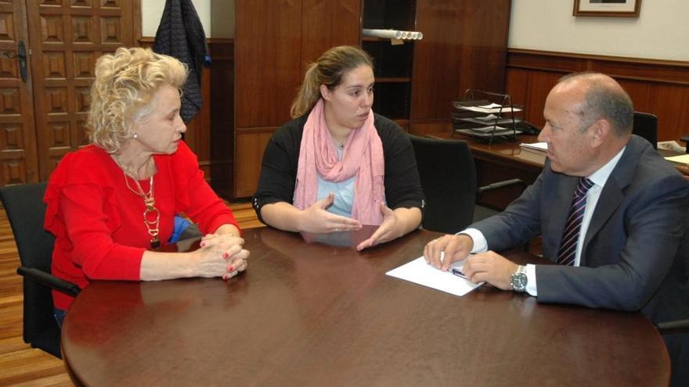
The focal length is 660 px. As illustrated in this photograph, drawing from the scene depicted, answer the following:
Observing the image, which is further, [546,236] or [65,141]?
[65,141]

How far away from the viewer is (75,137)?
4.86 metres

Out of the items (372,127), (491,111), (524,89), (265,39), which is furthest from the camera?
(524,89)

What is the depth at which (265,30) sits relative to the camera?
15.8 feet

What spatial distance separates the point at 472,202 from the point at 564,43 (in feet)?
11.3

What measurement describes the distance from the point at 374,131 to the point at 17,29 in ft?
10.4

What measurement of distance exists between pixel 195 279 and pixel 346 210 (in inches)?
37.7

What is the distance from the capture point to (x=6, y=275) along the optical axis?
11.7 feet

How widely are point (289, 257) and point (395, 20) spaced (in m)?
4.27

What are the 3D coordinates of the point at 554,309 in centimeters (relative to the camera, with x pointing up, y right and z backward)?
(-27, 49, -154)

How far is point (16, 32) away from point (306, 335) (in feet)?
13.3

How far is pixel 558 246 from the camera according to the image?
193 centimetres

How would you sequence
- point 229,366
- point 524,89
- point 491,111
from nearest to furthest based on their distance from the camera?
point 229,366 → point 491,111 → point 524,89

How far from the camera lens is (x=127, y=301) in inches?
60.1

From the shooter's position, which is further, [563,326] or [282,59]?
[282,59]

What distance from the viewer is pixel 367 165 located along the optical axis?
8.07 feet

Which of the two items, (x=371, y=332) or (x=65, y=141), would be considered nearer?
(x=371, y=332)

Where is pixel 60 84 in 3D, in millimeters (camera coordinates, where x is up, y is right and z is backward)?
(784, -2044, -4719)

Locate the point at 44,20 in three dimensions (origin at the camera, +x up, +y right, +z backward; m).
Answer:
(1.20, -2.09, -4.55)

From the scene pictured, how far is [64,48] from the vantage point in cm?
466

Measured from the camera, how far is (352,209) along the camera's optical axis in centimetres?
248

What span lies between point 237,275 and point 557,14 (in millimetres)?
4811

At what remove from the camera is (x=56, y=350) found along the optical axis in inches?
75.0
